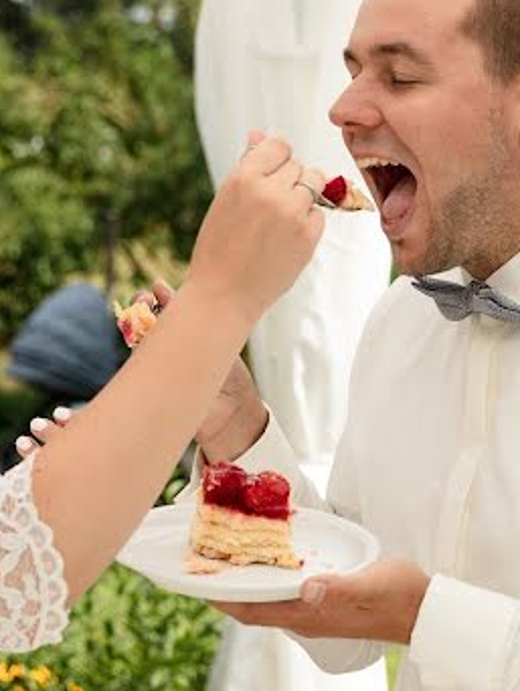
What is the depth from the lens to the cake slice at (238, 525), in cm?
234.2
